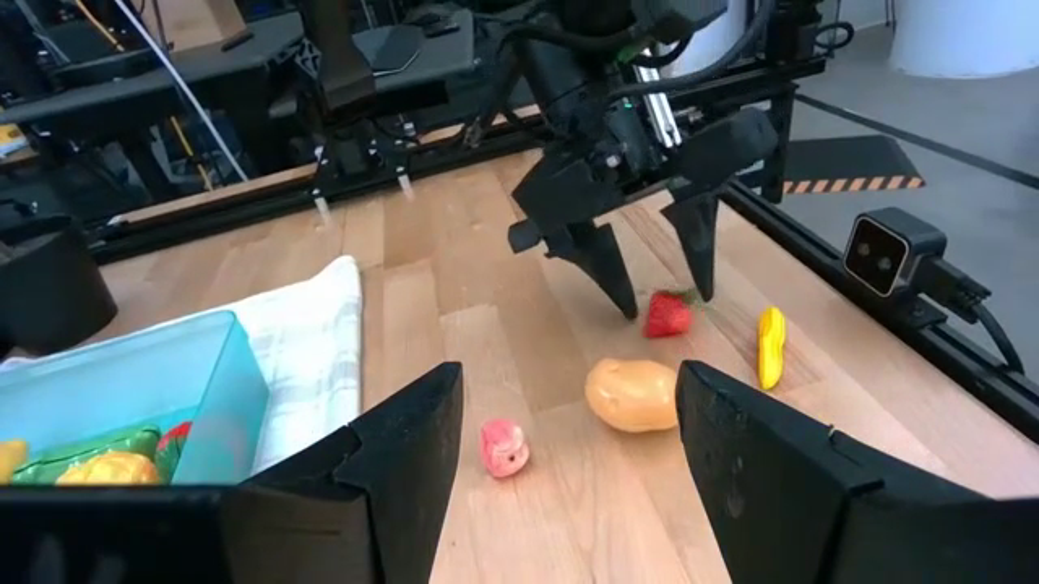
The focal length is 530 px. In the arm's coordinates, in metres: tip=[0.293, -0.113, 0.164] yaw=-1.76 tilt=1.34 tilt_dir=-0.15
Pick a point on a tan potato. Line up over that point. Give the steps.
Tan potato: pixel (632, 395)
Spot straight below the gripper: below the picture
Error right in the picture ≈ 0.026 m
Error up in the picture ≈ 0.130 m
Picture right, in the arm's axes = (cos(yaw), sin(yaw)) = (cos(-1.76), sin(-1.76)) = (-0.188, -0.982)
Picture up, in the arm's axes = (-sin(yaw), cos(yaw)) = (0.982, -0.188)
Move = error right · picture right + error up · picture up = 0.026 · (-0.188, -0.982) + 0.130 · (0.982, -0.188) = (0.123, -0.050) m
Target = tip + move = (0.293, -0.113) + (0.123, -0.050) = (0.416, -0.163) m
Distance to move = √(0.123² + (-0.050)²) = 0.133 m
Already lined up (within 0.02 m)? 0.133 ≥ 0.02, so no
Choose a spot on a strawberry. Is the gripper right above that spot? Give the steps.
Strawberry: pixel (666, 312)
Spot straight below the gripper: below the picture
Error right in the picture ≈ 0.062 m
Error up in the picture ≈ 0.210 m
Picture right, in the arm's axes = (cos(yaw), sin(yaw)) = (cos(-1.76), sin(-1.76)) = (-0.188, -0.982)
Picture up, in the arm's axes = (-sin(yaw), cos(yaw)) = (0.982, -0.188)
Move = error right · picture right + error up · picture up = 0.062 · (-0.188, -0.982) + 0.210 · (0.982, -0.188) = (0.195, -0.100) m
Target = tip + move = (0.293, -0.113) + (0.195, -0.100) = (0.488, -0.213) m
Distance to move = √(0.195² + (-0.100)²) = 0.219 m
Lined up (within 0.02 m)? 0.219 ≥ 0.02, so no
